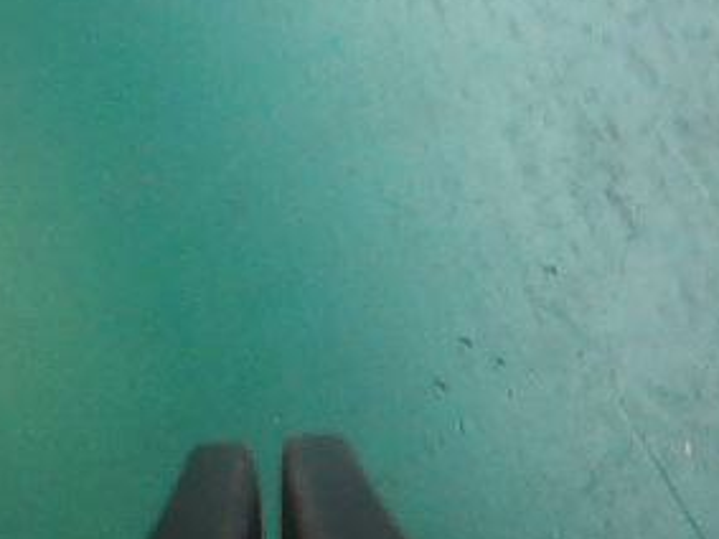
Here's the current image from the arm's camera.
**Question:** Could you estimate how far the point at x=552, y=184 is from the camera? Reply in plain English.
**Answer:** The camera is separated from the point at x=552, y=184 by 0.348 m.

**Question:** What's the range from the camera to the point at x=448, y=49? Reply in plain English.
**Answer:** The point at x=448, y=49 lies at roughly 0.367 m from the camera.

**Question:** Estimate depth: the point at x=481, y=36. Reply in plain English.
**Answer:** Looking through the camera, the point at x=481, y=36 is about 0.366 m away.

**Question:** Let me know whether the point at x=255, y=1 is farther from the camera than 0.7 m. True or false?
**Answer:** false

